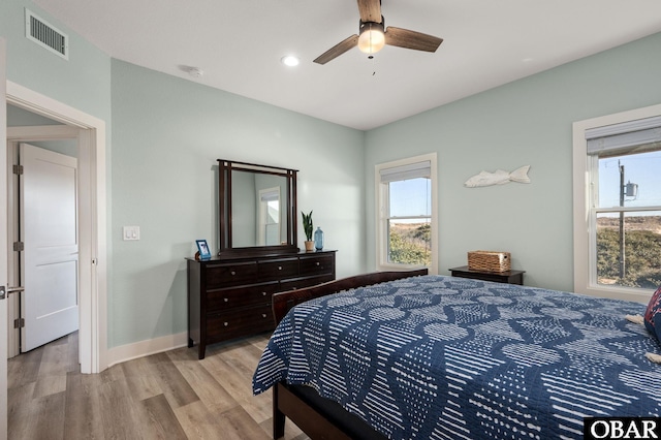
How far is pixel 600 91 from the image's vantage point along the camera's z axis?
2727 millimetres

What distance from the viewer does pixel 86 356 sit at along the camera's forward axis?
2598 millimetres

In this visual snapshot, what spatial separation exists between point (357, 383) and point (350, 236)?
3.48 m

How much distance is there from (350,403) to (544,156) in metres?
2.98

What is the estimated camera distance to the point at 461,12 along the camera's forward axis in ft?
7.19

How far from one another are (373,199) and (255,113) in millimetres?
2078

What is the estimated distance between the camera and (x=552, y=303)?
1.69 meters

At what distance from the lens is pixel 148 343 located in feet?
9.70

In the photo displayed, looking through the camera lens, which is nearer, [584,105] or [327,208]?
[584,105]

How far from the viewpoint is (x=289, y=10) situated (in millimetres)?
2166

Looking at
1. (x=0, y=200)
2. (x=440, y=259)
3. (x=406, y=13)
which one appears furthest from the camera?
(x=440, y=259)

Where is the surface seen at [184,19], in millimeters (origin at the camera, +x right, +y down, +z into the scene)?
(-1029, -1414, 2252)

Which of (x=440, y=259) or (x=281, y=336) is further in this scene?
(x=440, y=259)

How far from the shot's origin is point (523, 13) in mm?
2207

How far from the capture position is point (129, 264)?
113 inches

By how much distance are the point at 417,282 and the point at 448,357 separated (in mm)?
1243

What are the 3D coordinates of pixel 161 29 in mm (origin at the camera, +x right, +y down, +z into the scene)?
(-1251, -1411, 2369)

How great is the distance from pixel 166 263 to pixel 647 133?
14.0 ft

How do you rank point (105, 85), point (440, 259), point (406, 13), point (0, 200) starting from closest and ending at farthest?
point (0, 200) < point (406, 13) < point (105, 85) < point (440, 259)

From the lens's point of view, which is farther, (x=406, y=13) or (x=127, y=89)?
(x=127, y=89)

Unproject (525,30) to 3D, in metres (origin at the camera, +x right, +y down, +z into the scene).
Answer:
(1.45, -1.42, 2.39)

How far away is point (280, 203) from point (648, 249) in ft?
11.3

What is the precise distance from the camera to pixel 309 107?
3.96 metres
